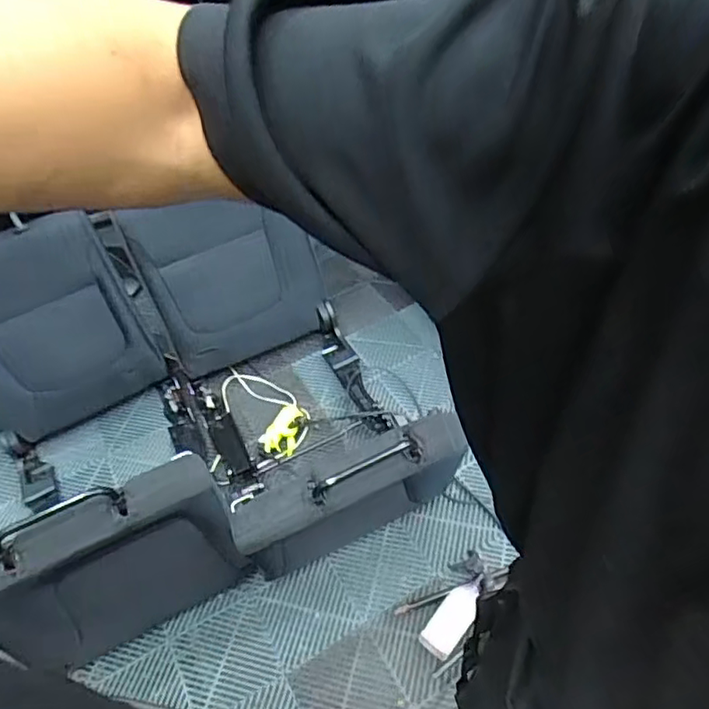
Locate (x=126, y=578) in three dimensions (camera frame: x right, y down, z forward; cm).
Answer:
(-44.1, 43.3, 116.3)

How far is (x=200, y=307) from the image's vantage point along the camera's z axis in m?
1.530

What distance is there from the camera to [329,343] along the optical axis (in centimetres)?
175.0

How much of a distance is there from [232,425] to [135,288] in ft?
1.645

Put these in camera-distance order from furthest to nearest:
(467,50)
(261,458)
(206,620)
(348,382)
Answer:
(348,382) → (261,458) → (206,620) → (467,50)

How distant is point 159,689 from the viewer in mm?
1233

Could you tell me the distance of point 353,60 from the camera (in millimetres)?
224

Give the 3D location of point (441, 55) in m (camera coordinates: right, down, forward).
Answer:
(0.030, -0.104, 0.209)

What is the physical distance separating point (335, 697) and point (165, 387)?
896mm

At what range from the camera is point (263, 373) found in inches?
68.00

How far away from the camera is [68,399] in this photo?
1572mm

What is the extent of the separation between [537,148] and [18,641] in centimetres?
125.7

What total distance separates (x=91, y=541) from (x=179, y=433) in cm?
62.2

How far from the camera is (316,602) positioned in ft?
4.384

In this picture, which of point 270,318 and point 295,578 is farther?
point 270,318

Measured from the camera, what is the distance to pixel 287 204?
253 mm

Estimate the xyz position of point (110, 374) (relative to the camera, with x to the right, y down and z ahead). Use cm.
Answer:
(-63.9, 5.2, 157.4)

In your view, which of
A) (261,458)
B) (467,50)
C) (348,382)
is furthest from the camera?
(348,382)

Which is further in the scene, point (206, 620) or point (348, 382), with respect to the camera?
point (348, 382)

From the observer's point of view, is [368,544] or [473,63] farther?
[368,544]

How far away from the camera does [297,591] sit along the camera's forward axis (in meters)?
1.353

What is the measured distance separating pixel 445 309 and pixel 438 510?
4.061ft

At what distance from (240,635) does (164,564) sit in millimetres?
252
